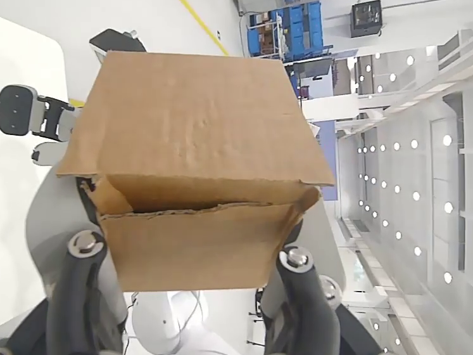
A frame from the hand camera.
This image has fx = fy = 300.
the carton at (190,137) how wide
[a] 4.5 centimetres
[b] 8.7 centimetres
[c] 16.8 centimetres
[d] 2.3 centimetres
b
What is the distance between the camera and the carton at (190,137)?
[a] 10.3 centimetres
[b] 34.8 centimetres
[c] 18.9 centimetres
a
